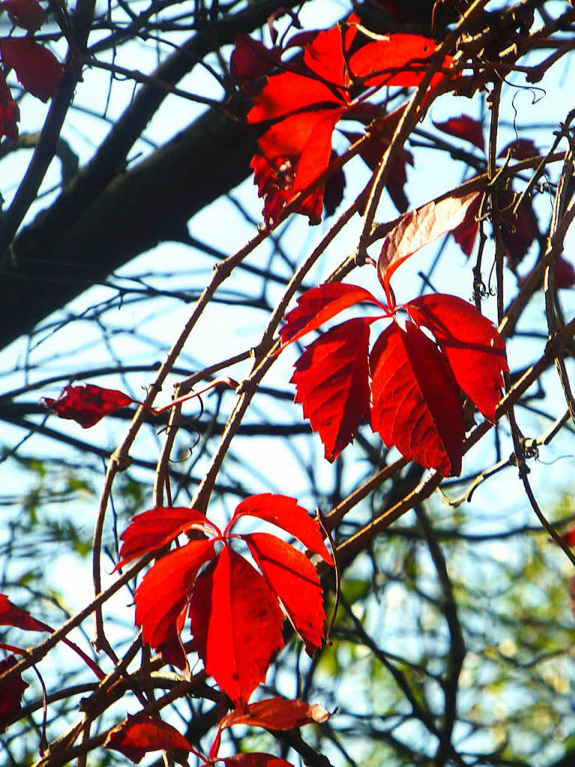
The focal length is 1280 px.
Give me the range from the camera to the withered red leaf seen at (416, 398).
Answer: 64.0 centimeters
Calculate the distance from the red leaf seen at (235, 625) to the withered red leaf seen at (416, 398).
Answer: 14.7 centimeters
Estimate how far pixel (275, 560) lies from pixel (403, 331) in the physical scene.
Answer: 13.6 centimeters
Given 100 centimeters, is the red leaf seen at (235, 625) nearer the camera than that?
Answer: yes
Between pixel (287, 122) and pixel (403, 331), which is at greater depth?
Answer: pixel (287, 122)
How far away does pixel (276, 604) sit from the point where this was shot?
Answer: 66.2 centimeters
What is the depth value of pixel (275, 560)?
Answer: 66.4 centimeters
